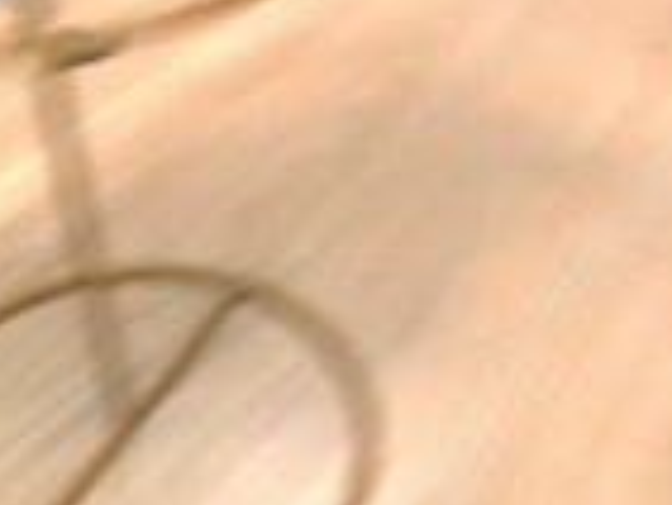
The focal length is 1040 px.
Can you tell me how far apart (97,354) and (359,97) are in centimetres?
19.8

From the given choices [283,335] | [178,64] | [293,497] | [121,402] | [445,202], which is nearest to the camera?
[293,497]

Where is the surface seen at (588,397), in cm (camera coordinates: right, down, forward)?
(8.0, 4.6, 34.9)

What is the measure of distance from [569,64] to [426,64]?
70mm

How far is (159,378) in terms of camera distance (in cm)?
35.3

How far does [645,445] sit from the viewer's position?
0.33m

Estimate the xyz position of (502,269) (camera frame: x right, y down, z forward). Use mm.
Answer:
(61, 6, 399)

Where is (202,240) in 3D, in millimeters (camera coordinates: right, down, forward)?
(-54, -5, 413)

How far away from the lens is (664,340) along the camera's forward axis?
369mm

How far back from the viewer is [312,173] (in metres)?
0.45

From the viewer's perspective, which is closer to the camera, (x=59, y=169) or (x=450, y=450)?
(x=450, y=450)

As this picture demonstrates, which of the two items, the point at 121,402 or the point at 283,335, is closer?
the point at 121,402

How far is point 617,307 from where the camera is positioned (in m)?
0.38

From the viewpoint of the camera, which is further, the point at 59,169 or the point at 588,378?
the point at 59,169

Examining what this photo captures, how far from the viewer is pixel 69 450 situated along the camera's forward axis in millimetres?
329

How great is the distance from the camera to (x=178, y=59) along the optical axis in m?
0.53

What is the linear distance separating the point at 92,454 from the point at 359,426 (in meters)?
0.09

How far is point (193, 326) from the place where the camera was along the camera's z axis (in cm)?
37.2

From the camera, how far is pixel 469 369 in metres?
0.36

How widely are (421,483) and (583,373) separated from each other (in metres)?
0.07

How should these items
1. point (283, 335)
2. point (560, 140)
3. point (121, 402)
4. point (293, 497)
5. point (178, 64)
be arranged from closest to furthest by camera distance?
point (293, 497)
point (121, 402)
point (283, 335)
point (560, 140)
point (178, 64)

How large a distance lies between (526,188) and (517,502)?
0.16 meters
